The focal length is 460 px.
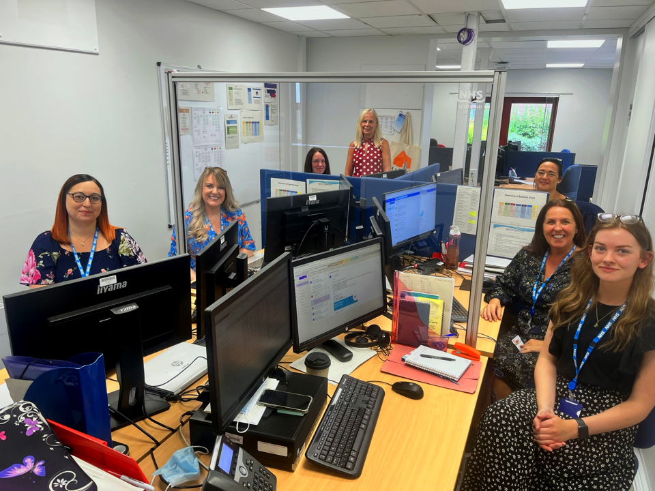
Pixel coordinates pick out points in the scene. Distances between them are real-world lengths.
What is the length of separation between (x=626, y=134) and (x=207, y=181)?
14.1ft

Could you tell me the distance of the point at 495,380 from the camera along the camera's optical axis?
2.32 m

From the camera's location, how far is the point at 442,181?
10.3 ft

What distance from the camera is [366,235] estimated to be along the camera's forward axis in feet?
9.00

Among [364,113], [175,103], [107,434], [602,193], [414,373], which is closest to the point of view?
[107,434]

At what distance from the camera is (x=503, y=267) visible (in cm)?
274

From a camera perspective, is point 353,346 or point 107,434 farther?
point 353,346

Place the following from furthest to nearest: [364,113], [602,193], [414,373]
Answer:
[602,193] > [364,113] > [414,373]

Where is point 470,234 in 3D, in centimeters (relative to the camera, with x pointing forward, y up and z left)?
(285, 7, -88)

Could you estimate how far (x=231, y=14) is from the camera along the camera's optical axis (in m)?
4.56

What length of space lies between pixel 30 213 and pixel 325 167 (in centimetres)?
213

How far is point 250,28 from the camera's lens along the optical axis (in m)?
4.94

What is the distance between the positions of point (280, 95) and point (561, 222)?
3.54 metres

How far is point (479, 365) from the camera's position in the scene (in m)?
1.79

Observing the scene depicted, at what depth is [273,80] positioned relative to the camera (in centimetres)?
205

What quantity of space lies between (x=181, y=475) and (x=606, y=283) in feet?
5.29

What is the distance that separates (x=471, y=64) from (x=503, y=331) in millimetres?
3357

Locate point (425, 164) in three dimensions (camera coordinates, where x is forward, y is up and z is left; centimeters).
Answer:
(559, 98, -119)

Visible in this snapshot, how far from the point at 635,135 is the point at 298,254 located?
345 centimetres

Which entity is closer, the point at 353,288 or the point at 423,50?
the point at 353,288

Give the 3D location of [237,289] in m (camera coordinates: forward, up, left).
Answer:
(1.21, -0.12, 0.24)

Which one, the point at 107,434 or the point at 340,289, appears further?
the point at 340,289

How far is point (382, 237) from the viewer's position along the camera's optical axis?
1.90 m
